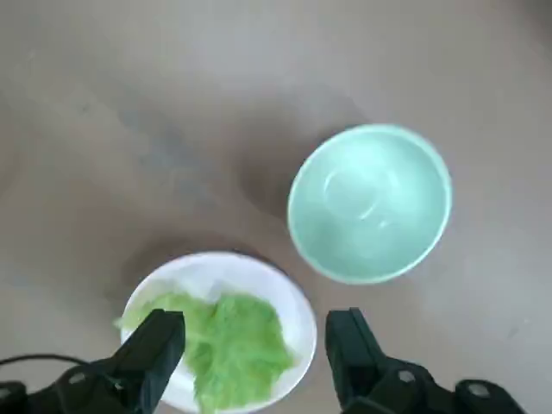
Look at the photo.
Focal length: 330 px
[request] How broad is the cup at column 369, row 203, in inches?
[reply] 5.0 inches
